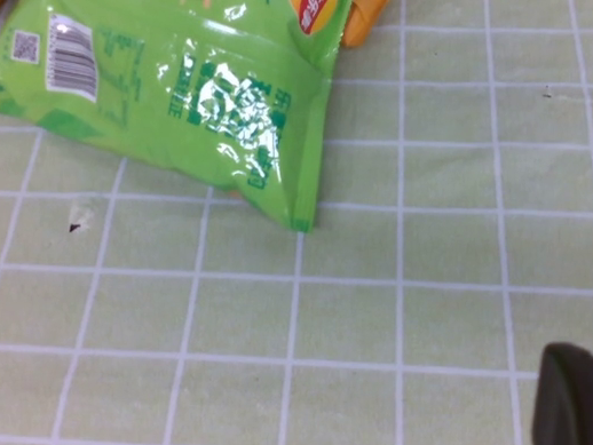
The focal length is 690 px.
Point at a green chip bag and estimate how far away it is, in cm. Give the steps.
Location: (171, 61)
Opposite edges: (0, 30), (328, 94)
Size in pixels = sqrt((328 - 0)^2 + (94 - 30)^2) = 334 px
Real size ≈ 17.0 cm
Depth = focal length * real size / size in pixels = 690 * 17.0 / 334 = 35.1 cm
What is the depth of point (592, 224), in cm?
33.8
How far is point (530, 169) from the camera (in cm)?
35.4
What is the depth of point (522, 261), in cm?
32.9
